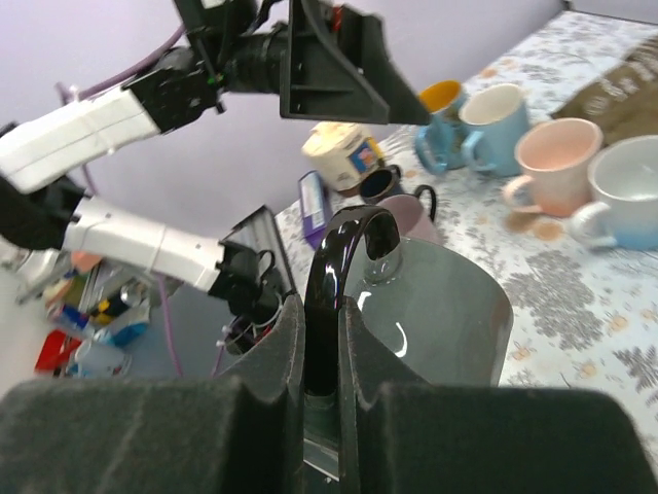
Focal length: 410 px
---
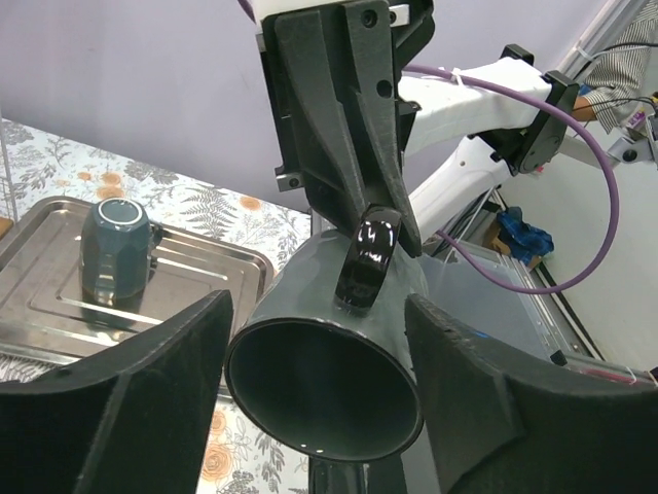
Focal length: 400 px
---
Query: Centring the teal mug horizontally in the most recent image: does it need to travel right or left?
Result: Right
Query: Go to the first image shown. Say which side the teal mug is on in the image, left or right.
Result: Right
